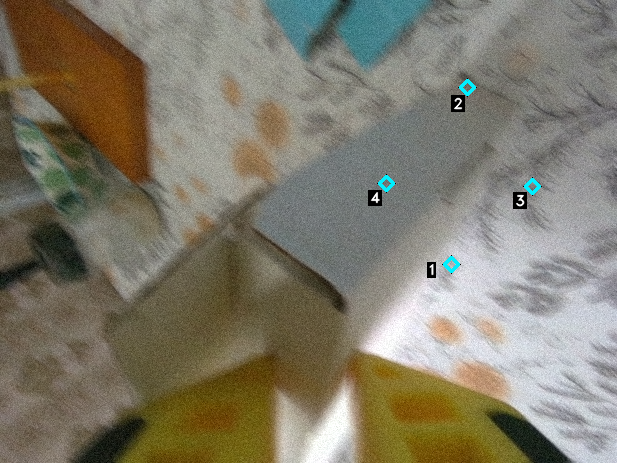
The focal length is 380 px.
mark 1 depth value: 19.7 centimeters
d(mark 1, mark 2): 9.0 centimeters
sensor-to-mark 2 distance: 14.8 centimeters
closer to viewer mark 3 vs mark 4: mark 4
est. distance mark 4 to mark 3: 10.0 centimeters
